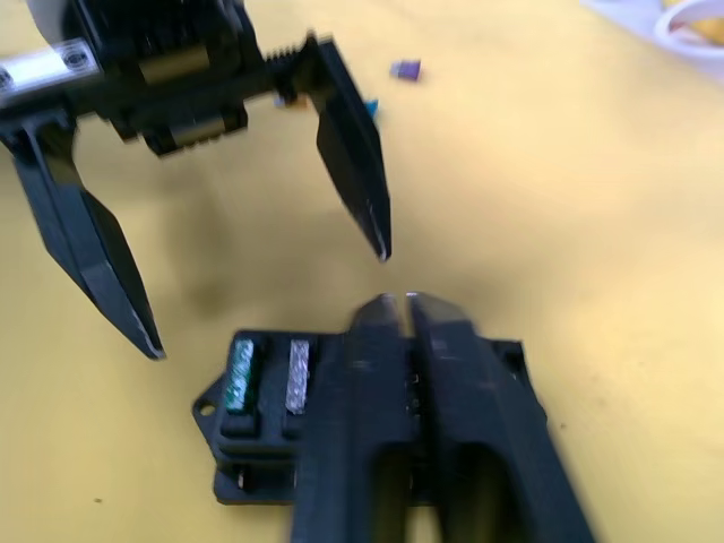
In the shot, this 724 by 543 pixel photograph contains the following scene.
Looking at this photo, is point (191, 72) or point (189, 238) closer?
point (191, 72)

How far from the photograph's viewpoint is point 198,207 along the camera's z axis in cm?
19.7

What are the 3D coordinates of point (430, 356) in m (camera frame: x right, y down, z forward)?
(0.011, 0.015, 0.071)

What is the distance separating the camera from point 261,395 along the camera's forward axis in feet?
0.402

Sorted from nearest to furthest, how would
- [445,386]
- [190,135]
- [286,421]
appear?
[445,386] → [286,421] → [190,135]

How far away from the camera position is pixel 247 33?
134 millimetres

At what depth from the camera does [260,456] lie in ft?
0.386

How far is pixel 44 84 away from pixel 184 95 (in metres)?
0.037

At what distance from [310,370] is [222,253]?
0.268 feet

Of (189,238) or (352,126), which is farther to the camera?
(189,238)

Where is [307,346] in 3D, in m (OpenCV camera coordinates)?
(-0.016, 0.023, 0.128)

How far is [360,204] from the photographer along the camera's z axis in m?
0.151

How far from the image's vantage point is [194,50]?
0.127 m

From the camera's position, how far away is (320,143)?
167 millimetres

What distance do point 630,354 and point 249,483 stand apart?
148mm

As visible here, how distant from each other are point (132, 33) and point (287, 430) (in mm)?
115

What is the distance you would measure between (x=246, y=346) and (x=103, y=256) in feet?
0.148

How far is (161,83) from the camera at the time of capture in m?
0.133

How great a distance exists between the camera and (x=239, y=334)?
0.130 metres

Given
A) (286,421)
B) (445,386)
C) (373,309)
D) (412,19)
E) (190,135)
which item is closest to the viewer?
(445,386)

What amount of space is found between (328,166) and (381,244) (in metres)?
0.042

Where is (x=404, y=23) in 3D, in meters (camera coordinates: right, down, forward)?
(0.031, -0.180, 0.327)
